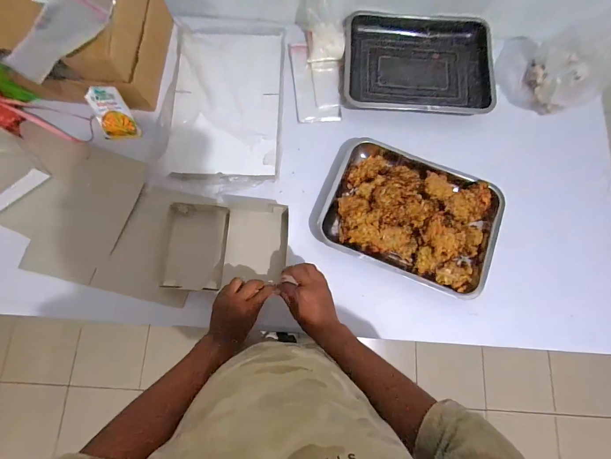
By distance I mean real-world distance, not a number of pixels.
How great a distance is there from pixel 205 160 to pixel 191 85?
0.180 metres

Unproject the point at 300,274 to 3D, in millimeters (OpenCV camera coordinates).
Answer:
(-8, 75, 459)

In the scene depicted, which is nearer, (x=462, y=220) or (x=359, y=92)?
(x=462, y=220)

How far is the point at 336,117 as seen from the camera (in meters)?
0.658

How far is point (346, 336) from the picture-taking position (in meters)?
0.432

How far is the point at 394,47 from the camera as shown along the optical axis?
0.669m

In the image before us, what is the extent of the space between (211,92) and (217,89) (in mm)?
14

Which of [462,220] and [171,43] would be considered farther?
[171,43]

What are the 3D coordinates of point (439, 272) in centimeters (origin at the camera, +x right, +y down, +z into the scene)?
(26.9, 8.6, 55.6)

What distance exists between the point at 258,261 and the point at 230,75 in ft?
1.411

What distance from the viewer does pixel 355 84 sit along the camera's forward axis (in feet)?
2.201

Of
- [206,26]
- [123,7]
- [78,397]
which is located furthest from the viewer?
[78,397]

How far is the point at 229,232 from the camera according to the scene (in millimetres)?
558

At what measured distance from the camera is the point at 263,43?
25.72 inches

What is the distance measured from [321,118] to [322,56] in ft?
0.460

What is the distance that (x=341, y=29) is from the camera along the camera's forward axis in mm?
636

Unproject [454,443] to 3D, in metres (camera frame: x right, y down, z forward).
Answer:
(0.163, 0.234, 0.303)

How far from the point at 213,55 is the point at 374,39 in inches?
15.00

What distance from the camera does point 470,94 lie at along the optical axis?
637 millimetres

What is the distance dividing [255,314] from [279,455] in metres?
0.266

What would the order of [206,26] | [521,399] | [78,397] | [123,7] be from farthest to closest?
[521,399] > [78,397] > [206,26] > [123,7]

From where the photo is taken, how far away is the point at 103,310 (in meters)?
0.575

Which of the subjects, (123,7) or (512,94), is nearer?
(123,7)
